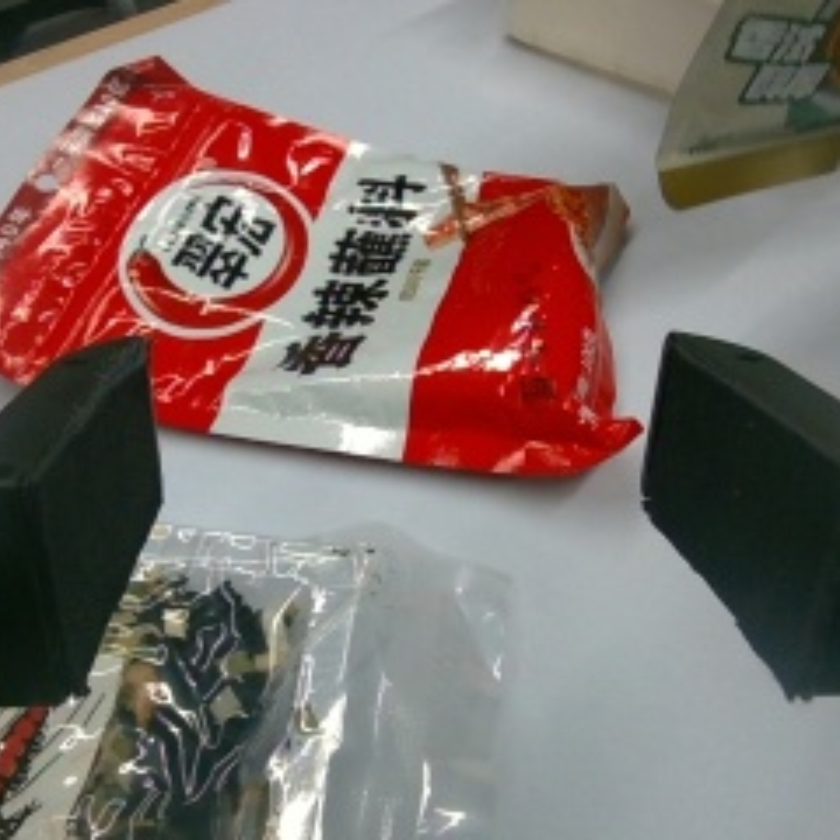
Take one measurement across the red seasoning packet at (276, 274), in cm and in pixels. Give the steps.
Actual size ≈ 21.0 cm
Endpoints: (11, 200), (610, 368)
Apparent size = √((610 - 11)² + (368 - 200)²) = 622 px
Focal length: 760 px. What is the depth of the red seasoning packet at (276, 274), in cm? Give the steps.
Distance from the camera = focal length × actual size / apparent size = 760 × 21.0 / 622 = 25.7 cm
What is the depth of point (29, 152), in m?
0.35
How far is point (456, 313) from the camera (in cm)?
23.6
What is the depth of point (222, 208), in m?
0.28
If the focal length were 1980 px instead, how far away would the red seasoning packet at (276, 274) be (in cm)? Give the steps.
Distance from the camera = focal length × actual size / apparent size = 1980 × 21.0 / 622 = 66.8 cm
